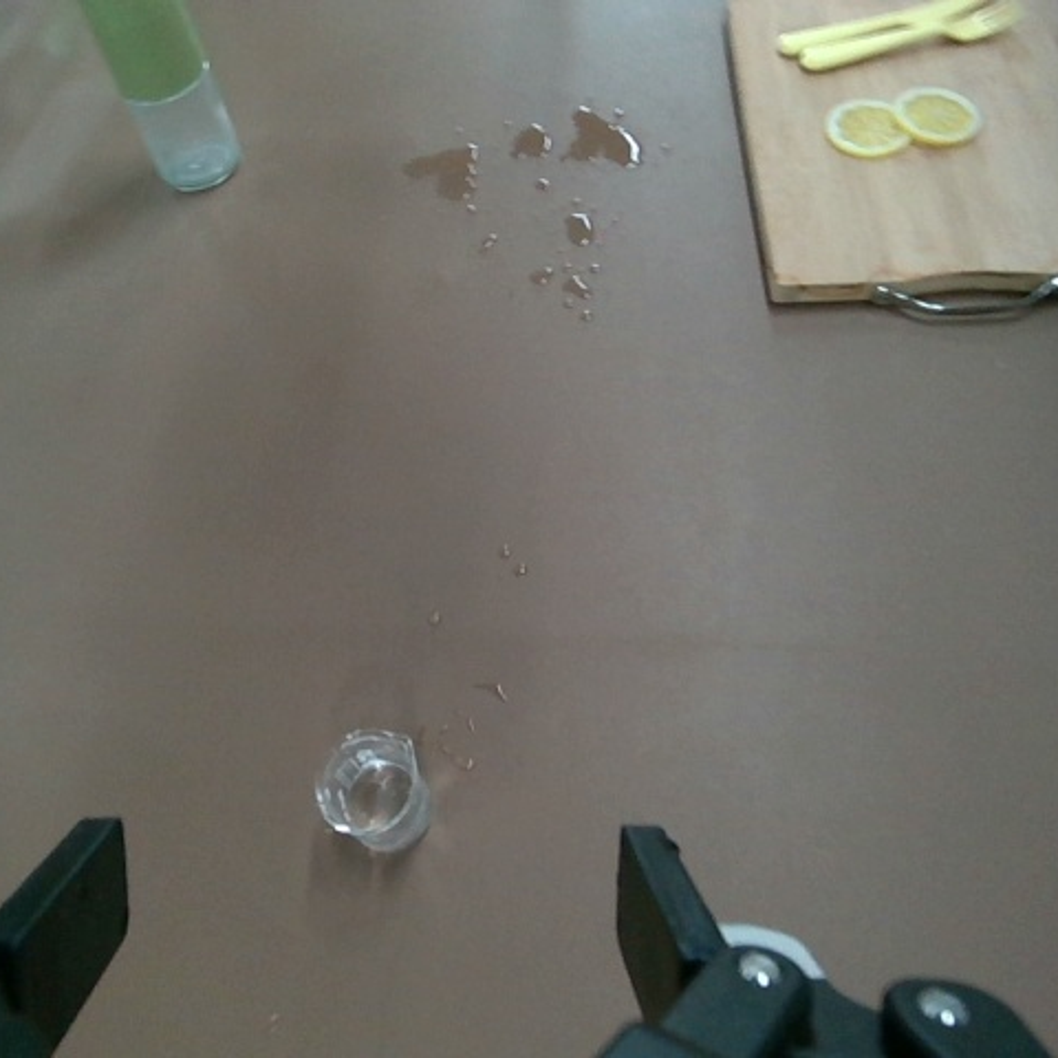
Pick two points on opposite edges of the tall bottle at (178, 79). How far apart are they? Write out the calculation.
Real size ≈ 7.2 cm
Edge pixels: (126, 102), (211, 66)
Apparent size = √((211 - 126)² + (102 - 66)²) = 92 px
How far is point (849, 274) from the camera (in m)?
0.546
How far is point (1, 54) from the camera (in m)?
0.863
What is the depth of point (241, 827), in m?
0.449
